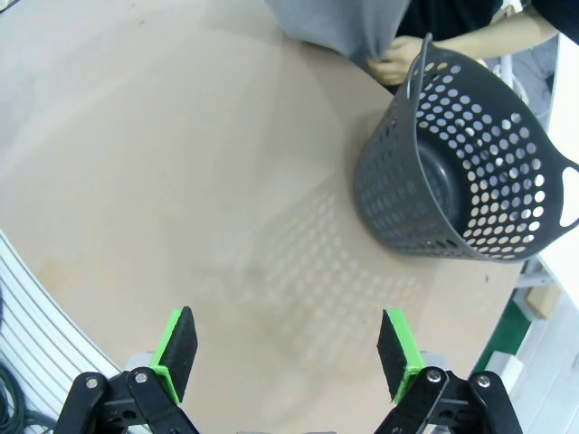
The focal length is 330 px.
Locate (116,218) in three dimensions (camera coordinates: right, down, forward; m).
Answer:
(-0.232, -0.010, 0.397)

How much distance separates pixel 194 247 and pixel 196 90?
23.4 centimetres

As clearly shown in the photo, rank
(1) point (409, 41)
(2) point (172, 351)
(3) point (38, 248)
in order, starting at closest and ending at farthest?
(2) point (172, 351) → (3) point (38, 248) → (1) point (409, 41)

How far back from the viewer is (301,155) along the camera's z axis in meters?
0.462

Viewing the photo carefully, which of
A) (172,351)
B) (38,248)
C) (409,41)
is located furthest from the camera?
(409,41)

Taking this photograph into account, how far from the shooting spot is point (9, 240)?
1.166 ft

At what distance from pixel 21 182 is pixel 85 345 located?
0.861 ft

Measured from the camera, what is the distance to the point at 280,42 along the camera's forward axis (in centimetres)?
49.4

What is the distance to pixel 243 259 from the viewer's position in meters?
0.421

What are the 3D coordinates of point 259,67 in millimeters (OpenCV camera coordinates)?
(-48, -251, 477)

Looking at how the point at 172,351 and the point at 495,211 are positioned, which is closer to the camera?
the point at 172,351

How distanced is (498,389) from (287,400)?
0.379m

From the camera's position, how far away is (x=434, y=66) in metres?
0.318

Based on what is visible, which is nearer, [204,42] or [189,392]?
[189,392]

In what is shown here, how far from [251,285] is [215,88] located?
29.4cm

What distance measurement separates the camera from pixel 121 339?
371mm

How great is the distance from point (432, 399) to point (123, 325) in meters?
0.401

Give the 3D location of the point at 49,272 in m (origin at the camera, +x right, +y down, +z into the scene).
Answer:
(-0.332, 0.065, 0.364)

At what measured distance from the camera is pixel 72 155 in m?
0.397

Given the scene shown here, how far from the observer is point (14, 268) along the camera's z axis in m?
0.354

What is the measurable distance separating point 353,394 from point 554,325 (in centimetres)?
137.8

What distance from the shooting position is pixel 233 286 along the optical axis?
1.355 ft

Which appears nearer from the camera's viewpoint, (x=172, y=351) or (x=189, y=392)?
(x=172, y=351)
